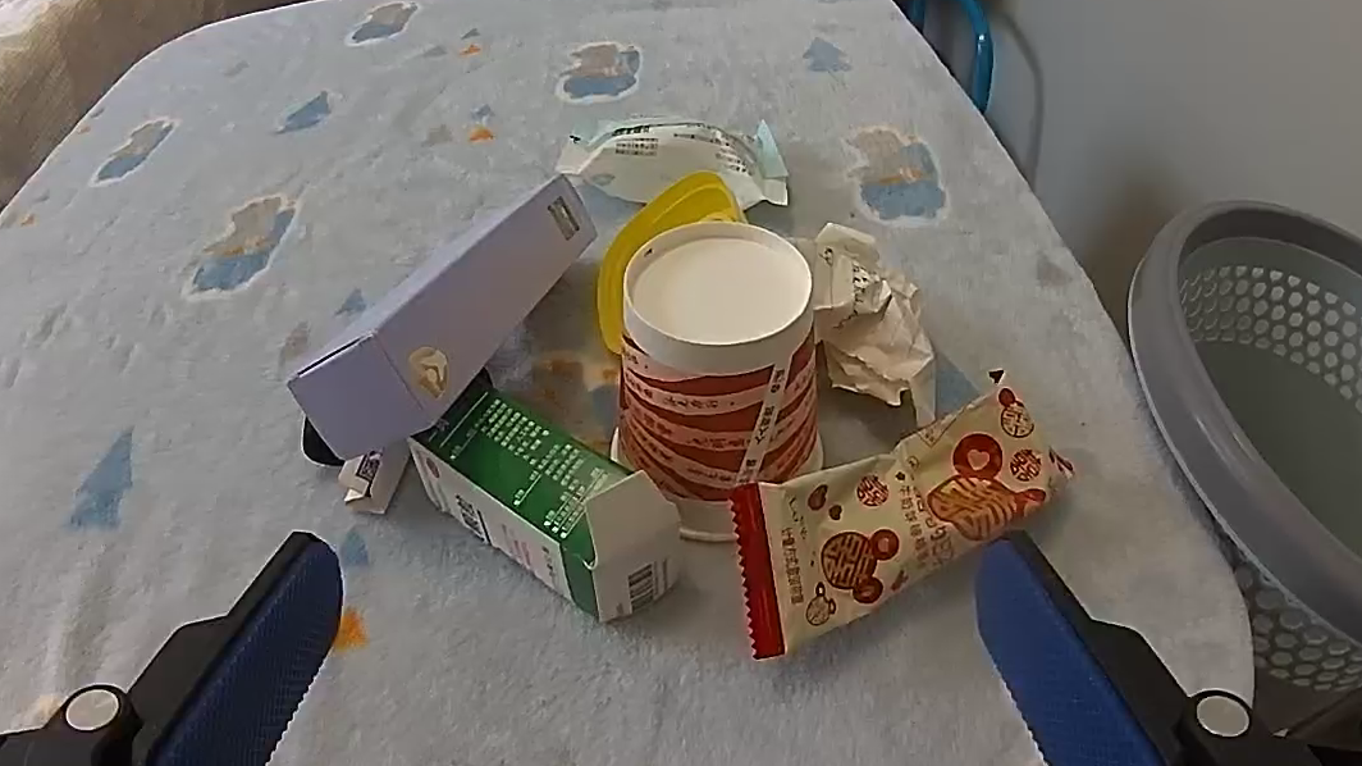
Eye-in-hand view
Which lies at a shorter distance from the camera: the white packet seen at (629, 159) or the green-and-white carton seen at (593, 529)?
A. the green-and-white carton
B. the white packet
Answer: A
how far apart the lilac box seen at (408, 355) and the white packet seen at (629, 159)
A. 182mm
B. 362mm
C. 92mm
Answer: A
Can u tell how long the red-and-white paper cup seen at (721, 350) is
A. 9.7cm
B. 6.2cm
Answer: A
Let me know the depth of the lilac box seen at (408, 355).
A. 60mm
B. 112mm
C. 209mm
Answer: C
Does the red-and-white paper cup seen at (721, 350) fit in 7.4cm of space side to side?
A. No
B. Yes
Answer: B
